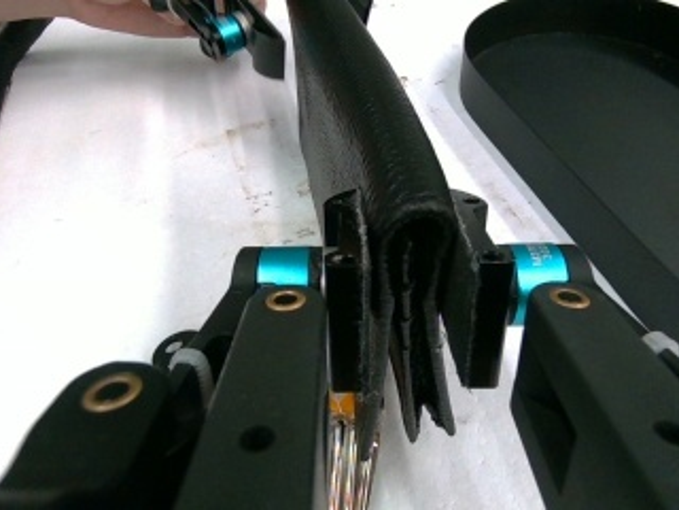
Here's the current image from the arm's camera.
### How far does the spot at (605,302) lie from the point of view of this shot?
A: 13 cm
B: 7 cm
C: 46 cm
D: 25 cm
B

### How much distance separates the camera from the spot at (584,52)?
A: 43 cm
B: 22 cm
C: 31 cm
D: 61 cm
C

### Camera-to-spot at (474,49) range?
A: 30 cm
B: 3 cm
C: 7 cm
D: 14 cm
A

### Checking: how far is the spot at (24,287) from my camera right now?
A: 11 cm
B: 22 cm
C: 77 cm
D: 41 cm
B

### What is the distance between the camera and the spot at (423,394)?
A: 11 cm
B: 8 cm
A

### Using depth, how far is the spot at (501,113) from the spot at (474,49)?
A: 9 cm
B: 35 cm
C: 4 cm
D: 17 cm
A

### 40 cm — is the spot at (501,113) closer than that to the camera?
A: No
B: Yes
B

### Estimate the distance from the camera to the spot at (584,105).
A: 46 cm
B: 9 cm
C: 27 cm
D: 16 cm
C

